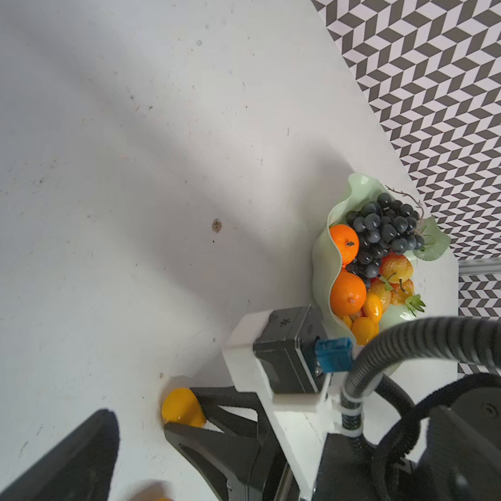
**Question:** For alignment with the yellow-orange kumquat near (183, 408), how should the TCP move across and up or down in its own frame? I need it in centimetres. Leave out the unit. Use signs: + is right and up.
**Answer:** [-5.4, -12.5]

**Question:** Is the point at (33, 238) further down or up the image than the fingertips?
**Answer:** up

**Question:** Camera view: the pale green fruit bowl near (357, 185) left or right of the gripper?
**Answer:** right

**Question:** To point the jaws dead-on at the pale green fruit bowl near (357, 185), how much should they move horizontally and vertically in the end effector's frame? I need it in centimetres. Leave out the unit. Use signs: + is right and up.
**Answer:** [12.4, -3.6]

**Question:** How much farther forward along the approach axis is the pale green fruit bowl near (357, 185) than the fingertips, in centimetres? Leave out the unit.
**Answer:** 30.6

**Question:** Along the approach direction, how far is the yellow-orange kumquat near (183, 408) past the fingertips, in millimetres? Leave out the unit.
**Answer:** 93

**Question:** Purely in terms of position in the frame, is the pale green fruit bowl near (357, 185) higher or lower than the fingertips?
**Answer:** higher

